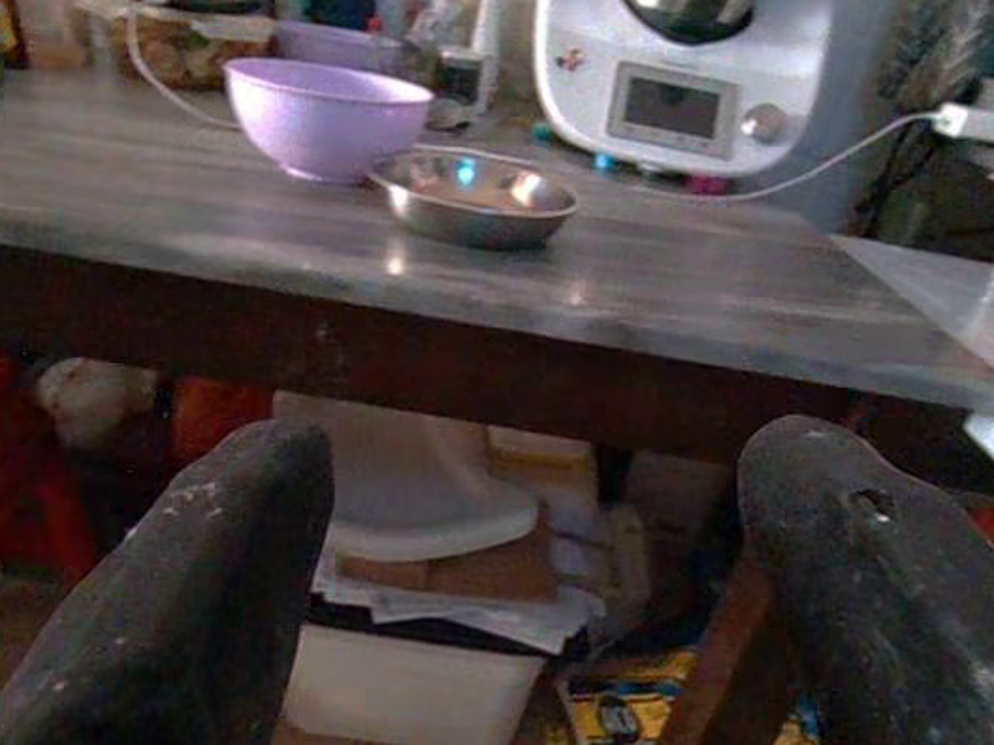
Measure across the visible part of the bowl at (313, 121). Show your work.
Actual size: about 12.0 cm
Edge pixels: (234, 108), (416, 139)
Size in pixels = sqrt((416 - 234)^2 + (139 - 108)^2) = 185 px
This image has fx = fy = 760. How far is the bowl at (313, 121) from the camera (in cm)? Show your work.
Depth = focal length * actual size / size in pixels = 760 * 12.0 / 185 = 49.3 cm
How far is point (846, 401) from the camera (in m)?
0.430
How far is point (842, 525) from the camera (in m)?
0.073
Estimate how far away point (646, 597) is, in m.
0.954
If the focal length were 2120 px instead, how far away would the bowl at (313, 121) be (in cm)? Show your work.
Depth = focal length * actual size / size in pixels = 2120 * 12.0 / 185 = 137.5 cm
